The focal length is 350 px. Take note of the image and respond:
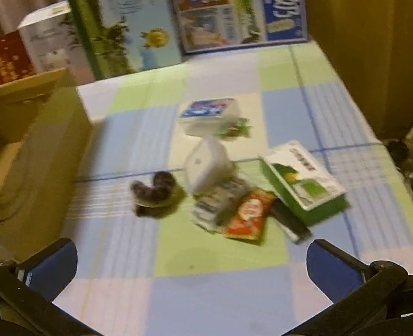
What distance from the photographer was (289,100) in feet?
1.907

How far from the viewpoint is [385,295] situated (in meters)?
0.073

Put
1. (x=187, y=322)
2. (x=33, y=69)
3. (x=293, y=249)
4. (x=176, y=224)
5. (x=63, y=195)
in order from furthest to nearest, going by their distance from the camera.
1. (x=33, y=69)
2. (x=63, y=195)
3. (x=176, y=224)
4. (x=293, y=249)
5. (x=187, y=322)

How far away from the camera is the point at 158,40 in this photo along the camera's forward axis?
711 millimetres

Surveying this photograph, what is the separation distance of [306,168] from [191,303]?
0.210 metres

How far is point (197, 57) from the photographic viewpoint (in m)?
0.759

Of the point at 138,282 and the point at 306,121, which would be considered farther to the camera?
the point at 306,121

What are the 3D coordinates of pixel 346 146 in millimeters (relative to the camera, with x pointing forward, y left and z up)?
(478, -201, 30)

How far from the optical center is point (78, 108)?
57.3 centimetres

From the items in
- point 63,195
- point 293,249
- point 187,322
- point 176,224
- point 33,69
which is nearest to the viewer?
point 187,322

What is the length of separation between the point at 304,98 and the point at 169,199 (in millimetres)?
300

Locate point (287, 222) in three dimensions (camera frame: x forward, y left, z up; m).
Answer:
(0.392, -0.092, -0.062)

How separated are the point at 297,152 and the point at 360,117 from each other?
0.516ft

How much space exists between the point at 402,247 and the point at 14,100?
64.7cm

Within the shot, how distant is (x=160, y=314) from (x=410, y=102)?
0.996m

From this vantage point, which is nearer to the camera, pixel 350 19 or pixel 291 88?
pixel 291 88

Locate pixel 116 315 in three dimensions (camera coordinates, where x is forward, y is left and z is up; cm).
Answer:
(34.5, 9.5, -15.8)

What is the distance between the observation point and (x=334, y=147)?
480mm

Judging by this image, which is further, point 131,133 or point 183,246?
point 131,133

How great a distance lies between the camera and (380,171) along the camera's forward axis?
430 mm

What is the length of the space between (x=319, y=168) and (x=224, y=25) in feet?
1.463

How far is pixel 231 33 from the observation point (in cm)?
73.2

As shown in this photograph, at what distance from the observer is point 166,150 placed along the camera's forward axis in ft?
1.770
